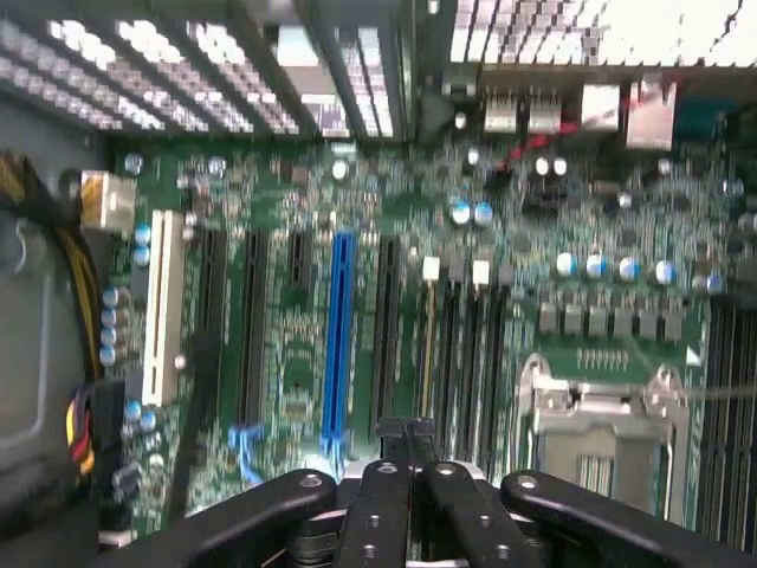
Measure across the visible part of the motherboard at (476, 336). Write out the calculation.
True span ≈ 27.3 cm
Opposite edges: (103, 338), (706, 336)
Apparent span = sqrt((706 - 103)^2 + (338 - 336)^2) = 603 px
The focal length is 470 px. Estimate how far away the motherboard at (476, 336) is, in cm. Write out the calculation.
Depth = focal length * true span / apparent span = 470 * 27.3 / 603 = 21.3 cm
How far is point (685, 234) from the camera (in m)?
0.202
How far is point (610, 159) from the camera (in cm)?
20.0
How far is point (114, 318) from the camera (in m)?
0.216
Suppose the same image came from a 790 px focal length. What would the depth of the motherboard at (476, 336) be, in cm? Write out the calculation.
Depth = focal length * true span / apparent span = 790 * 27.3 / 603 = 35.8 cm
